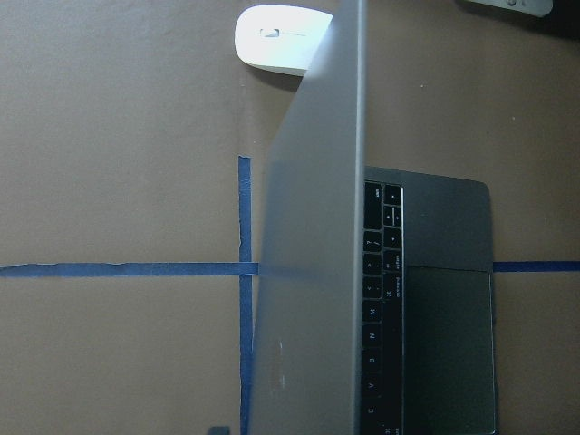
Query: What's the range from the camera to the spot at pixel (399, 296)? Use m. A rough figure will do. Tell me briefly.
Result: From the viewpoint of this photo, the spot at pixel (399, 296) is 0.34 m away.
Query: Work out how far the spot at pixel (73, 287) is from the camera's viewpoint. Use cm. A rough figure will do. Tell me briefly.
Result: The estimated depth of the spot at pixel (73, 287) from the camera is 30 cm.
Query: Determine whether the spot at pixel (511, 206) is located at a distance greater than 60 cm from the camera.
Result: no
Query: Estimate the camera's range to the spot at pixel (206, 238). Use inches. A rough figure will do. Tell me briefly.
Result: The spot at pixel (206, 238) sits 13 in from the camera.
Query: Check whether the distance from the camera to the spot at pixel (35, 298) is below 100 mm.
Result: no
